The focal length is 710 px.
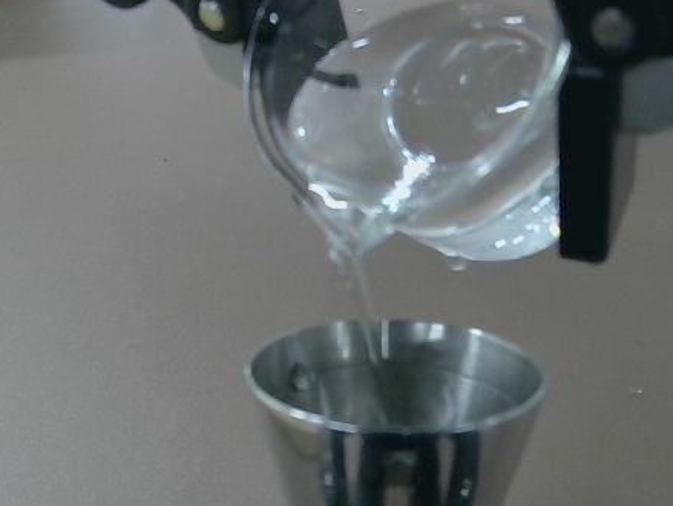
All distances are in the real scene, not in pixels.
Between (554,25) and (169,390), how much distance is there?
0.282 metres

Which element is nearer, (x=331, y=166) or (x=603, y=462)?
(x=331, y=166)

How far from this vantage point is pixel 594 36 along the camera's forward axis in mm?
84

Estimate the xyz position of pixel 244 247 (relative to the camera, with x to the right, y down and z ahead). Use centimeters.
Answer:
(-5.3, -0.3, 40.9)

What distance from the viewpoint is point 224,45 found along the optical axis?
0.112m

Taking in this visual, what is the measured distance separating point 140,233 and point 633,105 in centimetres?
38.2

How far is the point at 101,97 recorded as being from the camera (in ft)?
1.912

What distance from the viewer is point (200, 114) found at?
1.753 feet

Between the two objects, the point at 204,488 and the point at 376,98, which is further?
the point at 204,488

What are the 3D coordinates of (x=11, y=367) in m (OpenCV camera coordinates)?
(-0.169, 0.059, 0.370)

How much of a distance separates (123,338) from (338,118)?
288mm

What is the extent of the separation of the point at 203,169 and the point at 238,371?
18.2 centimetres

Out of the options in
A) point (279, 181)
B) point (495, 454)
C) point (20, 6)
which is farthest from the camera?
point (20, 6)

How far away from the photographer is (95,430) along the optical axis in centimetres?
33.0

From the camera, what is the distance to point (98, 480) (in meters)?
0.310

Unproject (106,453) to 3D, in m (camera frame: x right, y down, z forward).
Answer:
(-0.103, 0.089, 0.320)

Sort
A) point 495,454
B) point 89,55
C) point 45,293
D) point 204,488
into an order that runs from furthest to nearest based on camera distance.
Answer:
point 89,55 > point 45,293 > point 204,488 > point 495,454

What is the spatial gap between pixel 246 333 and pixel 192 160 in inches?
6.88

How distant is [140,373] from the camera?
352mm

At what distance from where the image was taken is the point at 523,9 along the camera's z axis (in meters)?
0.106

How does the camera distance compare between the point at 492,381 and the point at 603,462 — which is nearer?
the point at 492,381

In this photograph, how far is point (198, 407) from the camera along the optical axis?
0.330 m
